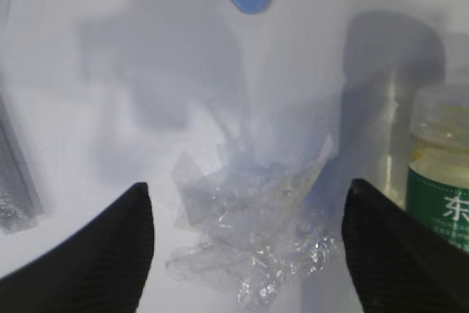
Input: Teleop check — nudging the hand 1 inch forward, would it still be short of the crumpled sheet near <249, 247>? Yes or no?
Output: yes
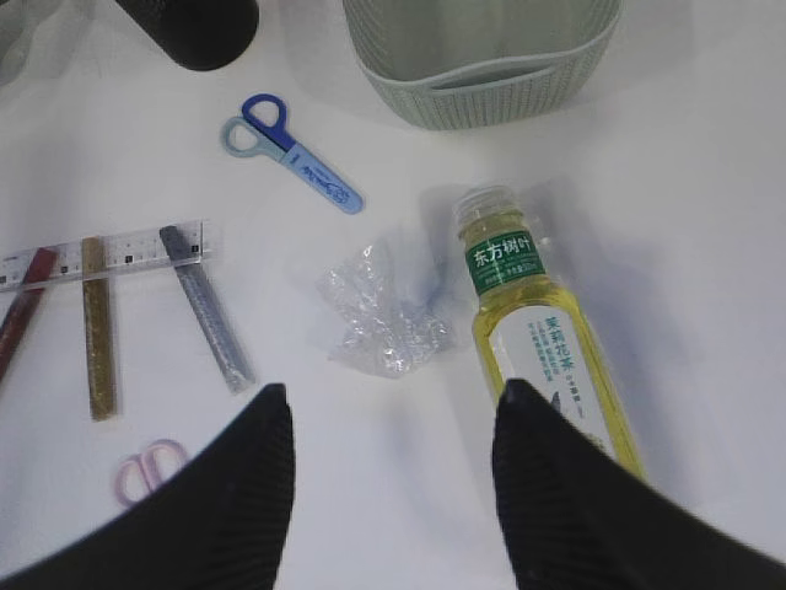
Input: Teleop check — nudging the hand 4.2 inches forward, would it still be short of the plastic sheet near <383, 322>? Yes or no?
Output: yes
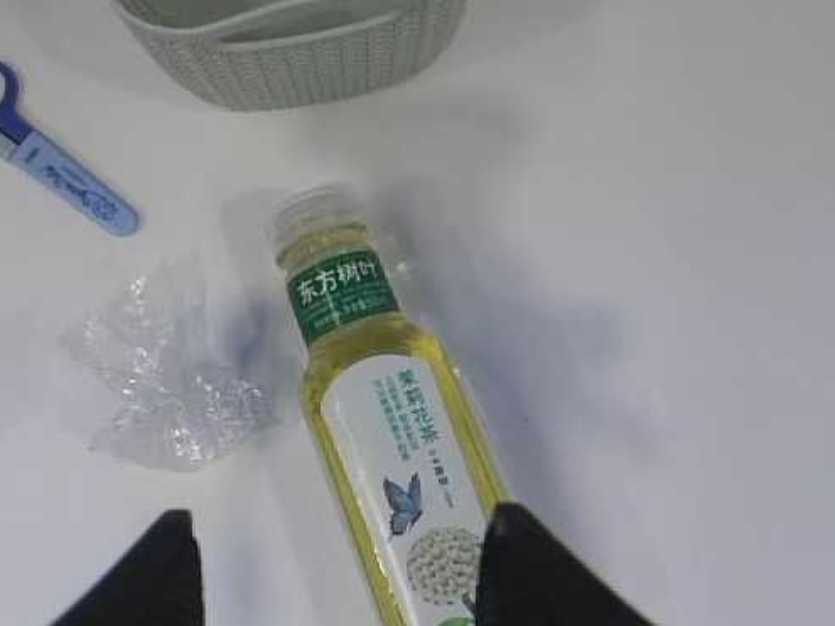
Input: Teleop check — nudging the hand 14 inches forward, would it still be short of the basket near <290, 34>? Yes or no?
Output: no
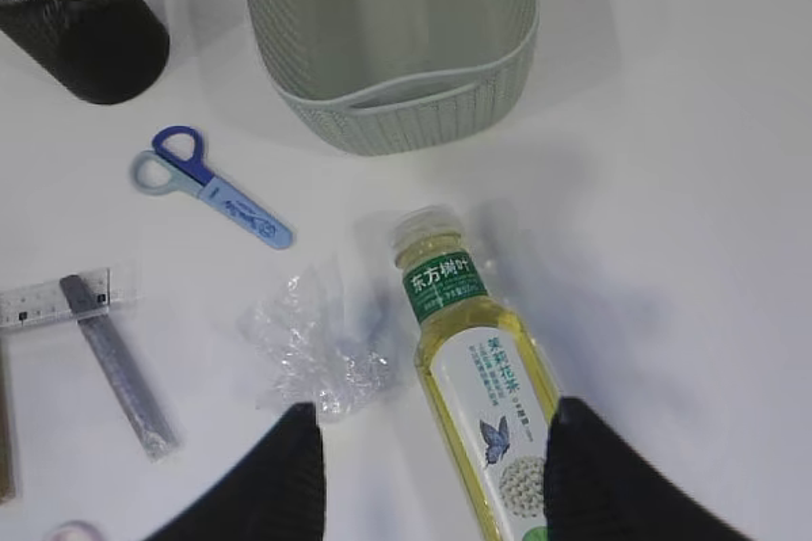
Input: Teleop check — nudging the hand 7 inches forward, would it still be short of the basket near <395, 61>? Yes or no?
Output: yes
